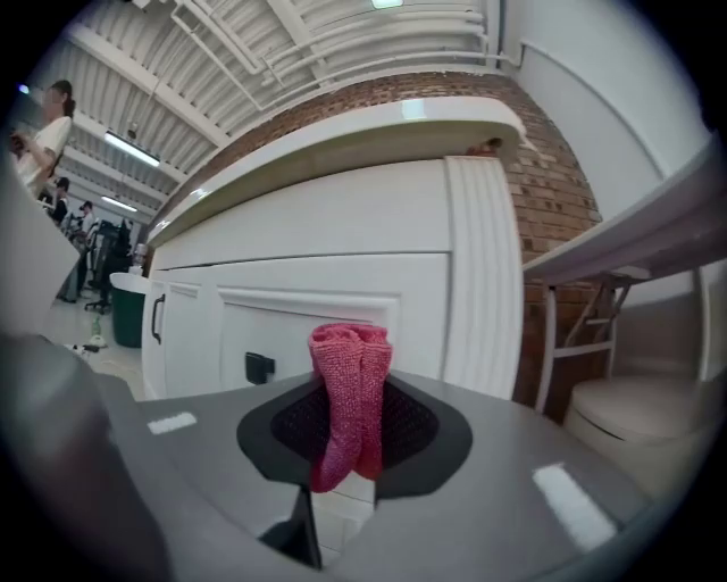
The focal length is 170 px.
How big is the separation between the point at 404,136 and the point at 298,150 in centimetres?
10.1

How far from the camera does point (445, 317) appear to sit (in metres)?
0.11

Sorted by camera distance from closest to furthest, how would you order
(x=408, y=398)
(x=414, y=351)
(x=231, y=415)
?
(x=231, y=415) < (x=408, y=398) < (x=414, y=351)

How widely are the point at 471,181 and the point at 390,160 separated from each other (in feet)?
0.26

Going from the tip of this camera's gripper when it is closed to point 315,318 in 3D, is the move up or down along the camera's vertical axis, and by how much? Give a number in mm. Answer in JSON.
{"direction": "up", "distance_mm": 26}

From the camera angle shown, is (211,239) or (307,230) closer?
(307,230)

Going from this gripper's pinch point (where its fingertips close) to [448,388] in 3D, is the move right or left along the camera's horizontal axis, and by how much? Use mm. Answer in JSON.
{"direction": "right", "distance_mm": 49}

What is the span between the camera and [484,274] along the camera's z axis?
105 mm

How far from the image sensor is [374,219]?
13.8 centimetres

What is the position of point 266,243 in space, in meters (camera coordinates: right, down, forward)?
(-0.107, -0.049, 0.175)

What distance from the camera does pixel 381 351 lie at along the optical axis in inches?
3.42

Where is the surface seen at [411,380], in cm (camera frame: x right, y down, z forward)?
(2.6, 5.0, 8.4)

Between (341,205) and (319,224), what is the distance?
2.7 centimetres

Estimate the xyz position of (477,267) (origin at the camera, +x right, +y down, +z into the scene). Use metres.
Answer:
(0.081, -0.014, 0.107)

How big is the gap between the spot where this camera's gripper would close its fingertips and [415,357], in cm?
4.4

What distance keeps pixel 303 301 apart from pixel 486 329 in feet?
0.47

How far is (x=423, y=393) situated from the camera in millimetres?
68

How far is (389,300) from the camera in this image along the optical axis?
0.405 feet

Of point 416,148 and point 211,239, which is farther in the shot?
point 211,239

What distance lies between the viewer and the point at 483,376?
0.311 feet

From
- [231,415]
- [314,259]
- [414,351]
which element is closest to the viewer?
[231,415]

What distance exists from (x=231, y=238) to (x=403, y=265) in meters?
0.24

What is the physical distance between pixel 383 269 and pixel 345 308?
42mm

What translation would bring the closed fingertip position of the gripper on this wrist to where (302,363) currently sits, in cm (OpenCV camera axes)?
(-4.6, 1.4, 3.3)

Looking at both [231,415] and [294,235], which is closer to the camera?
[231,415]

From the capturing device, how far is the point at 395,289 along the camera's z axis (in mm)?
123

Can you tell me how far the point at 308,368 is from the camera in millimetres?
138
